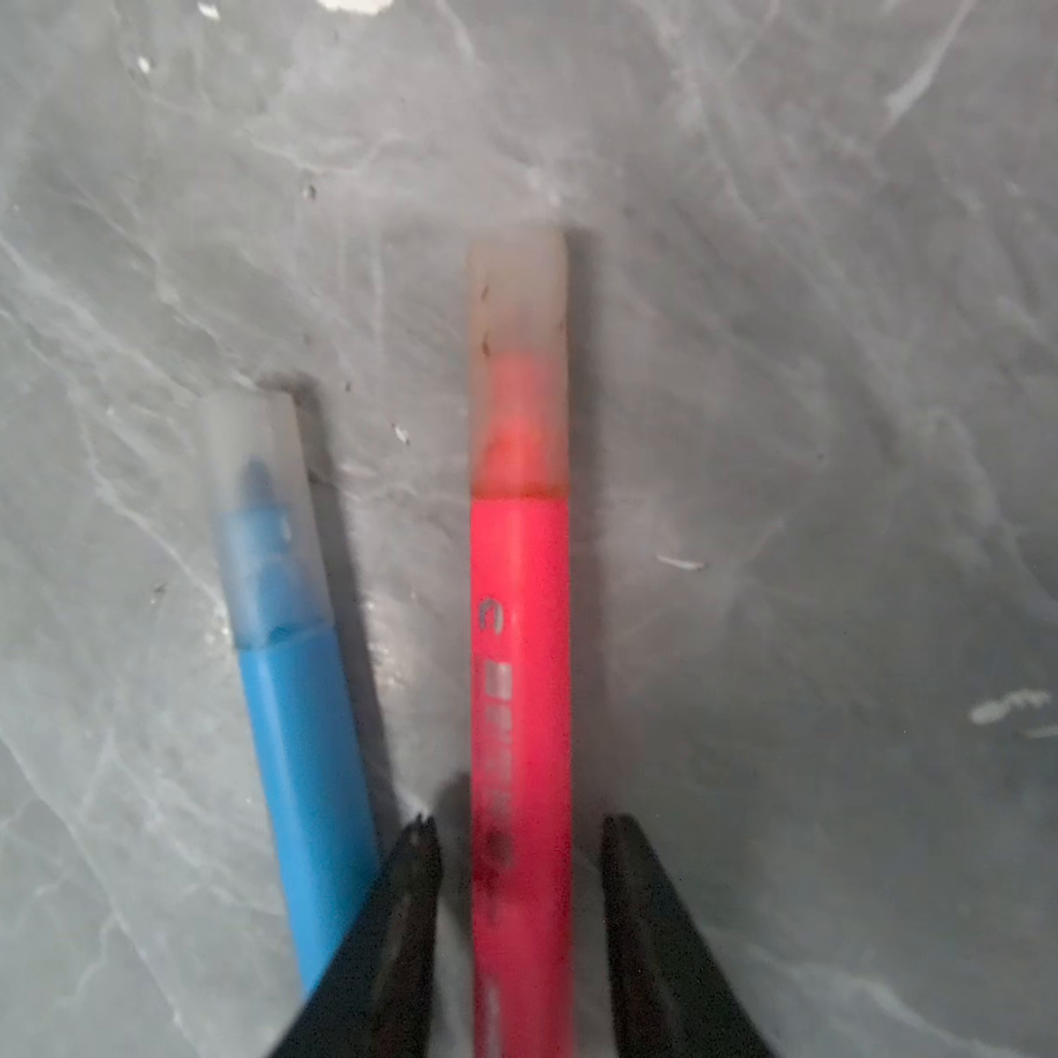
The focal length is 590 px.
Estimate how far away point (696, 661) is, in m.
0.095
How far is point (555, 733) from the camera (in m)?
0.081
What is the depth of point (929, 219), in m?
0.090
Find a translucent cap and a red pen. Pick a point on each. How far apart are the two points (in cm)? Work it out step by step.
Translucent cap: at (256, 460), depth ≈ 9.2 cm
Red pen: at (502, 541), depth ≈ 8.1 cm
Difference in the image plane ≈ 4.0 cm
Depth difference = 9.2 − 8.1 = 1.1 cm
Straight-line distance = √(difference in the image plane² + depth difference²) = √(4.0² + 1.1²) = 4.1 cm
